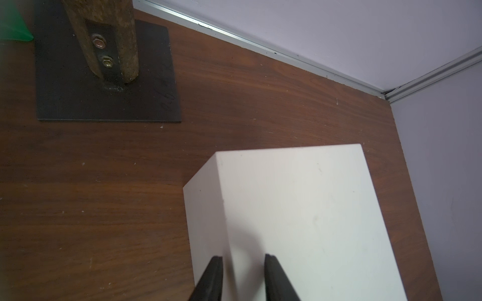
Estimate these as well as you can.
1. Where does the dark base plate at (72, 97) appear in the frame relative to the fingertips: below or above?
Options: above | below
above
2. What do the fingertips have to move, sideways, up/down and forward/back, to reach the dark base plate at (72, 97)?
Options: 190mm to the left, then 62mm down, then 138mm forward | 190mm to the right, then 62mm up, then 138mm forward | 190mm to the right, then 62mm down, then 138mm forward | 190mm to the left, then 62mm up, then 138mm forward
190mm to the left, then 62mm up, then 138mm forward
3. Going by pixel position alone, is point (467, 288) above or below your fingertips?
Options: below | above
below
